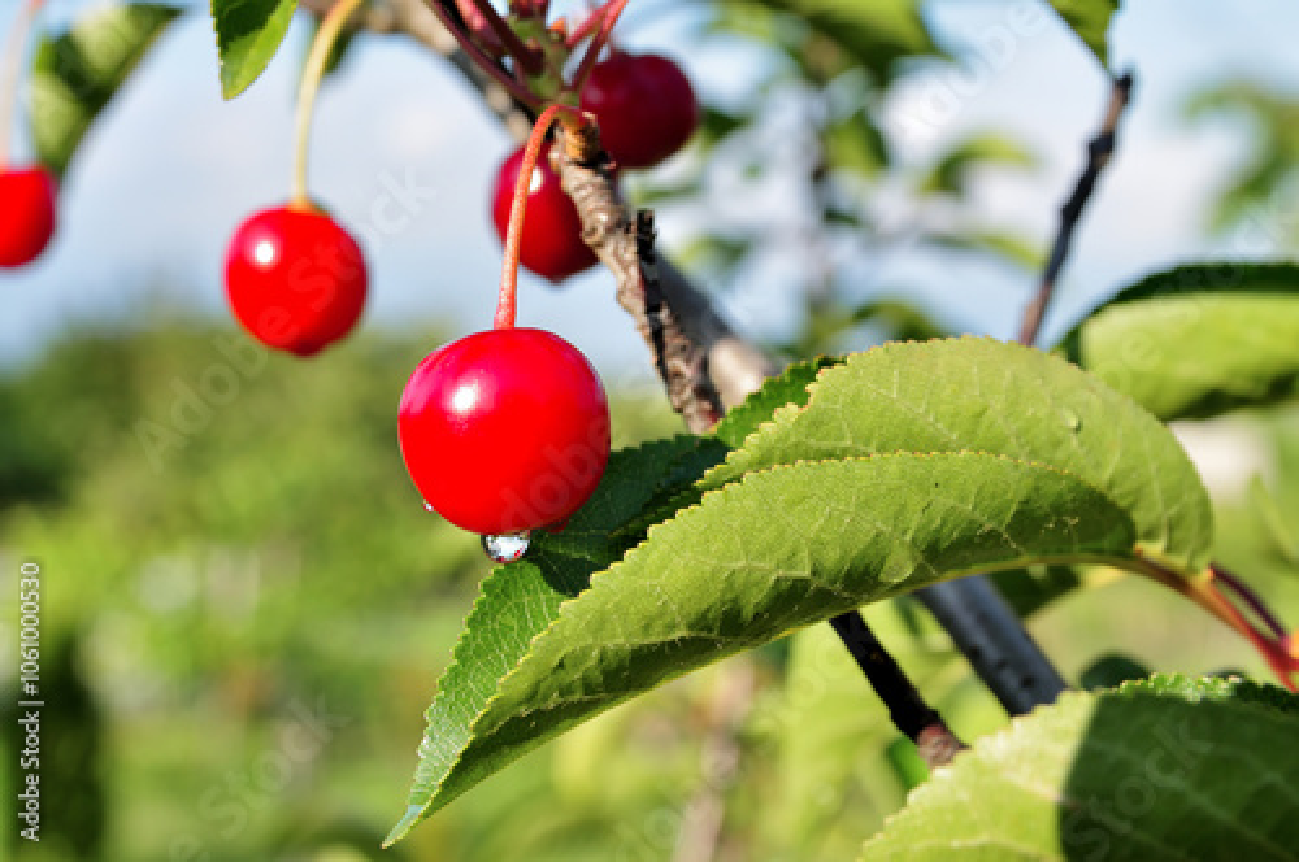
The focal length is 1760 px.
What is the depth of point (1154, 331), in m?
0.228
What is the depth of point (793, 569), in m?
0.158
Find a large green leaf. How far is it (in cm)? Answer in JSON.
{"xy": [804, 536], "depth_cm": 15.7}
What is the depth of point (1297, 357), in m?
0.239
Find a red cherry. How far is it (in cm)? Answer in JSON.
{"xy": [505, 429], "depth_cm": 16.9}
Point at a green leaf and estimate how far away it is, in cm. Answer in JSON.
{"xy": [754, 590], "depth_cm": 15.8}
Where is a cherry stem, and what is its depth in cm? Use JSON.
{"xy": [523, 209], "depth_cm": 17.6}
